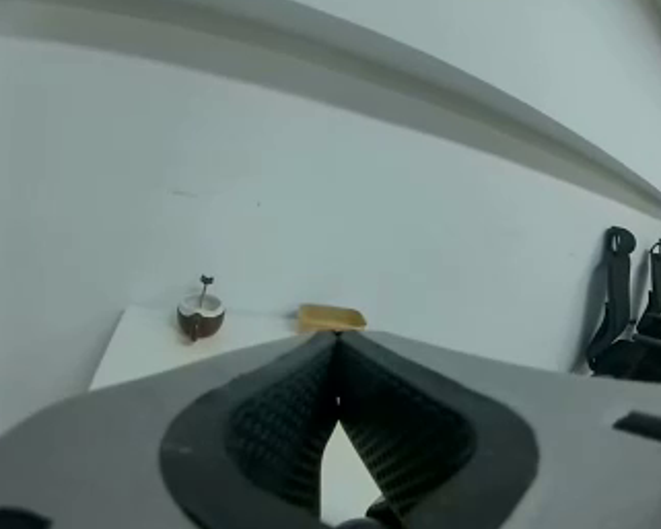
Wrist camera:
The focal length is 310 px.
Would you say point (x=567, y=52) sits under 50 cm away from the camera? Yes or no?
no
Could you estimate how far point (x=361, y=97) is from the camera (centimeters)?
That's 75.7 cm.
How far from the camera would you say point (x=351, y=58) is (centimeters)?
Estimated at 71.2 cm.
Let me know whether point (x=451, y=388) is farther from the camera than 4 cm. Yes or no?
yes
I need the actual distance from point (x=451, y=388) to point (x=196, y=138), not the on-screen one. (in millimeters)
Somewhere around 738 mm.
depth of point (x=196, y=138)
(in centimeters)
About 64.7 cm.
